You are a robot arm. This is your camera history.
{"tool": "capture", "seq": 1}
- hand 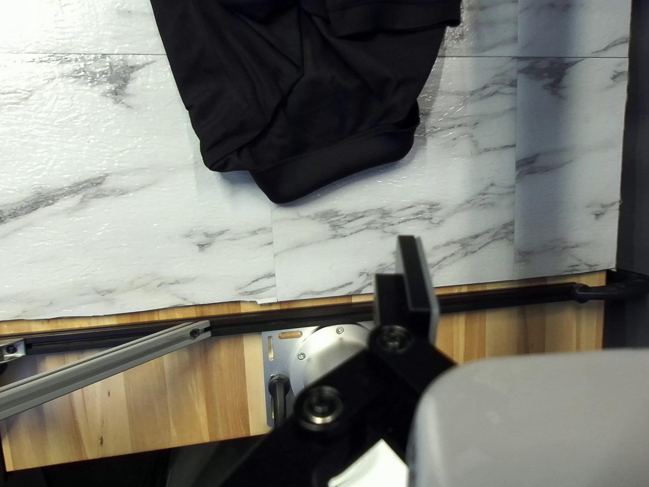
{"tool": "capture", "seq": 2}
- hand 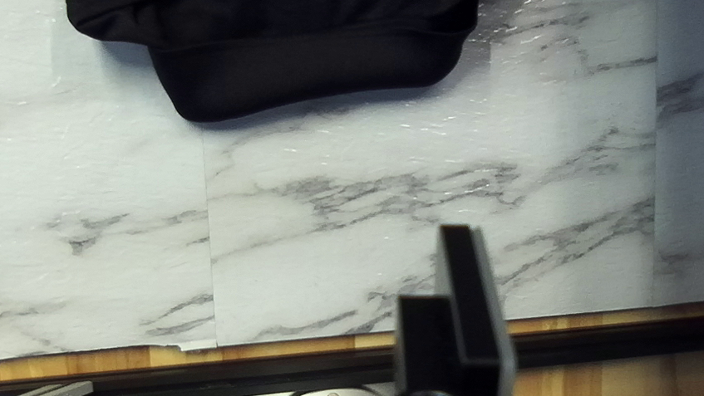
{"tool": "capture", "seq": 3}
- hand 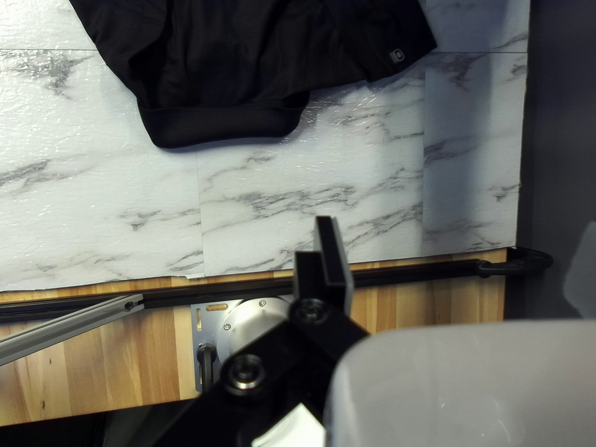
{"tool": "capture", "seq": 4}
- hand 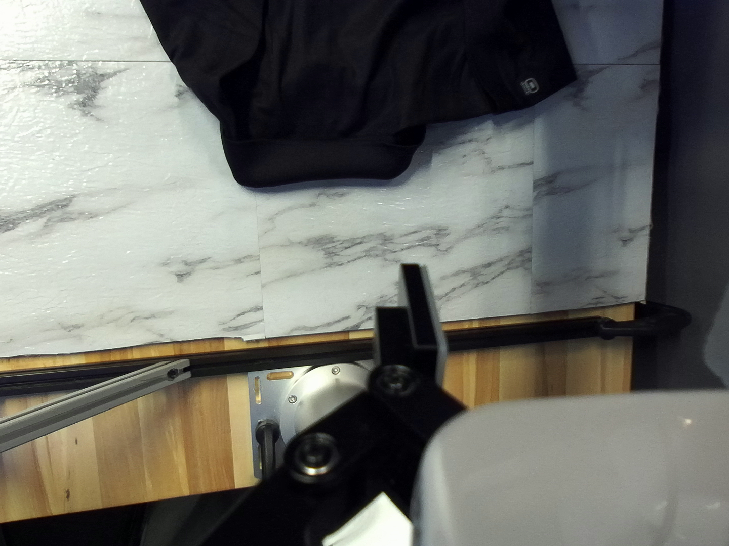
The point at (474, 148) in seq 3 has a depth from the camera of 62 cm.
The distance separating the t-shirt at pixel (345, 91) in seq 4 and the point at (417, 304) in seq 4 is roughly 44 cm.
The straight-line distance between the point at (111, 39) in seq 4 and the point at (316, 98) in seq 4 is 19 cm.
